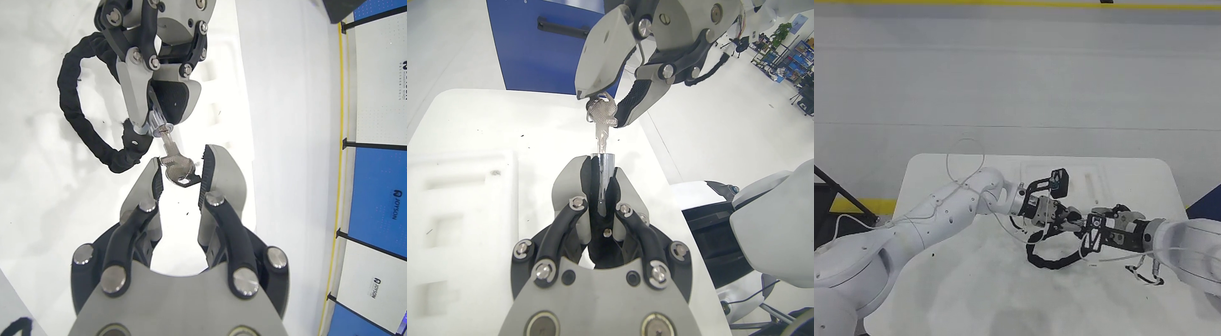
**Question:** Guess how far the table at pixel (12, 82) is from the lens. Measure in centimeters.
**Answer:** About 21.3 centimeters

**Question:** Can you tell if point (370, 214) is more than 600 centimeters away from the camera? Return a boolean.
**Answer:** False

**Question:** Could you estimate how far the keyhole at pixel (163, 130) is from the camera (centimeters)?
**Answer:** About 14.2 centimeters

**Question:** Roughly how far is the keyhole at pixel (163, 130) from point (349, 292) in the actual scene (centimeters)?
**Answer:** About 457.6 centimeters

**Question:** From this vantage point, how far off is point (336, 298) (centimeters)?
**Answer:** About 342.6 centimeters

